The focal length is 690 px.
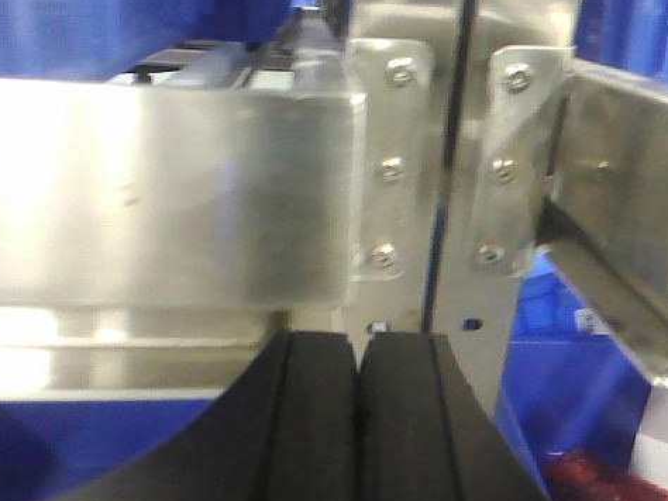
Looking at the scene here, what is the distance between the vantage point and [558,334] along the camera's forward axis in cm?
89.7

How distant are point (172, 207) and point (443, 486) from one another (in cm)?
14.7

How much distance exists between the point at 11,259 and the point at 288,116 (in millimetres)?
94

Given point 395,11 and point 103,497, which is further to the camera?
point 395,11

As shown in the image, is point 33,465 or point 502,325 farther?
point 33,465

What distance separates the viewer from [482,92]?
1.103 ft

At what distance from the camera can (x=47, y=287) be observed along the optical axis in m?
0.216

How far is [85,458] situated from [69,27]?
2.448 ft

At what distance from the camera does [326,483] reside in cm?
8.2

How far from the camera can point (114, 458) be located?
88.7 cm

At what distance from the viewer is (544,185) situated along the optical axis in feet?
1.173

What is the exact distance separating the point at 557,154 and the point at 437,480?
0.294 metres

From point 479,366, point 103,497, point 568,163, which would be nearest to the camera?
point 103,497

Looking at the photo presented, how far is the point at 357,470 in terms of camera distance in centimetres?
8.4

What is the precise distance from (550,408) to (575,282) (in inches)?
25.26

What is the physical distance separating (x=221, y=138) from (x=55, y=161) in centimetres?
4.8

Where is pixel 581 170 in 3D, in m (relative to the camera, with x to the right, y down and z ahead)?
(0.114, -0.037, 0.320)

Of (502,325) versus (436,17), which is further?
(502,325)

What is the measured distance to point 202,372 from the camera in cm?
24.3

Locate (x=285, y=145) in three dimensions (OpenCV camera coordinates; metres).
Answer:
(-0.014, -0.031, 0.205)

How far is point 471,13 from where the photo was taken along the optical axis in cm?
31.8

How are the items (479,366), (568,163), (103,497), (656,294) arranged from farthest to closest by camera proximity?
(479,366)
(568,163)
(656,294)
(103,497)

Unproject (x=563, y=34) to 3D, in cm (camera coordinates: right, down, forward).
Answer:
(10.8, -10.2, 32.4)
